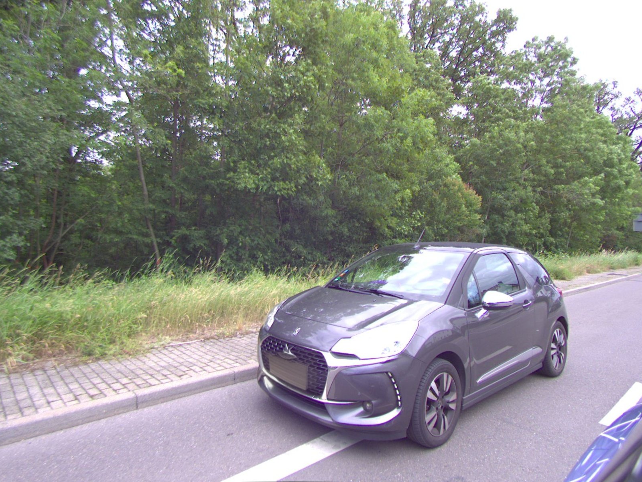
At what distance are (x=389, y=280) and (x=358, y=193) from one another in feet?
40.0

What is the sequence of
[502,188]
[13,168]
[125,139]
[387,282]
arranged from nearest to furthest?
[387,282] < [13,168] < [125,139] < [502,188]

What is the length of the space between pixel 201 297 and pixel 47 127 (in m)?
5.85

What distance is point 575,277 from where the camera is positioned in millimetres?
15432

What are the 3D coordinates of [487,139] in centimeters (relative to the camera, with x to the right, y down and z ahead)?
(974, -572, 2413)

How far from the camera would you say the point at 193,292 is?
5.89 metres

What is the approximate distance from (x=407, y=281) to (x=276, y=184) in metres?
7.68

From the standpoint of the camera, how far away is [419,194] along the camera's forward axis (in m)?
19.0

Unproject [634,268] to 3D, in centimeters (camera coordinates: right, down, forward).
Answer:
(1531, 132, 2071)

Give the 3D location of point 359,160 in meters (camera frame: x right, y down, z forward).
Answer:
(1.55, -3.12, 16.27)

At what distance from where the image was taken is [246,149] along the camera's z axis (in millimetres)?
12135

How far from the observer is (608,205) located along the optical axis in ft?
93.4

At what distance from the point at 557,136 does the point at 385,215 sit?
703 inches

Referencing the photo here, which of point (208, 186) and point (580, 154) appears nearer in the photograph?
point (208, 186)

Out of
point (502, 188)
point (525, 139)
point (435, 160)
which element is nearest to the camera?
point (435, 160)

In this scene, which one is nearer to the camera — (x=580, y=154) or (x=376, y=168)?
(x=376, y=168)

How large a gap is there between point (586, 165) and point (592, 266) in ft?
40.2

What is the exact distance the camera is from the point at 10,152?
7.63 metres

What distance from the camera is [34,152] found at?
8.07m

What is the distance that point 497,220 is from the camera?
23.9m

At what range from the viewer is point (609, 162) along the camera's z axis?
2863cm

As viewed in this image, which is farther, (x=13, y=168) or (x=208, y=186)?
(x=208, y=186)

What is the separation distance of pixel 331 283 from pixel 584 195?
2619 centimetres
